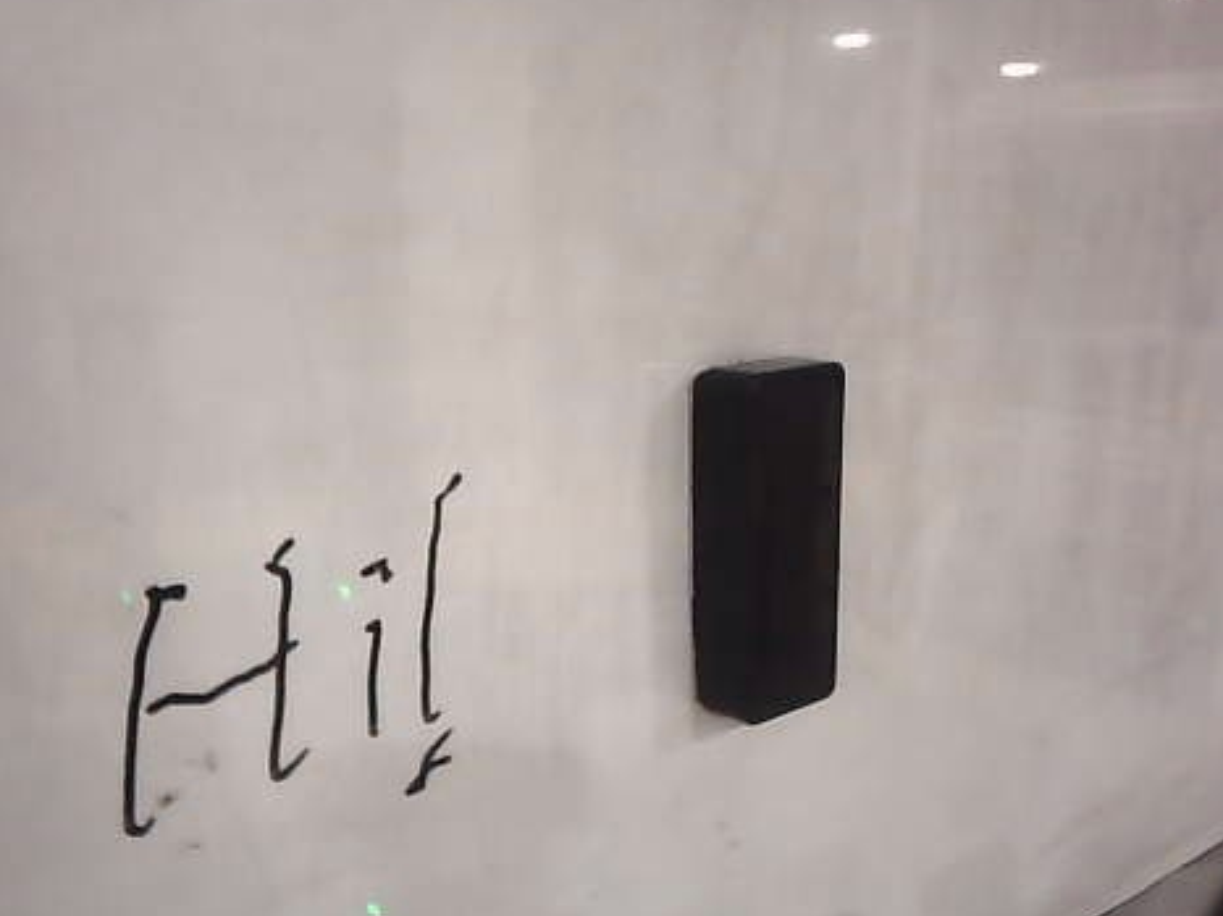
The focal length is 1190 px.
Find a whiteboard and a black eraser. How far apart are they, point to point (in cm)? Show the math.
Whiteboard: pixel (111, 290), depth ~ 28.2 cm
Black eraser: pixel (765, 416), depth ~ 39.5 cm
Gap in the image plane ~ 17.4 cm
Depth gap = 39.5 - 28.2 = 11.3 cm
Total distance = sqrt(gap in the image plane**2 + depth gap**2) = sqrt(17.4**2 + 11.3**2) = 20.7 cm
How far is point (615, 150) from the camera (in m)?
0.365
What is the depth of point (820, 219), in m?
0.427
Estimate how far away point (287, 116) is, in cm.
30.0
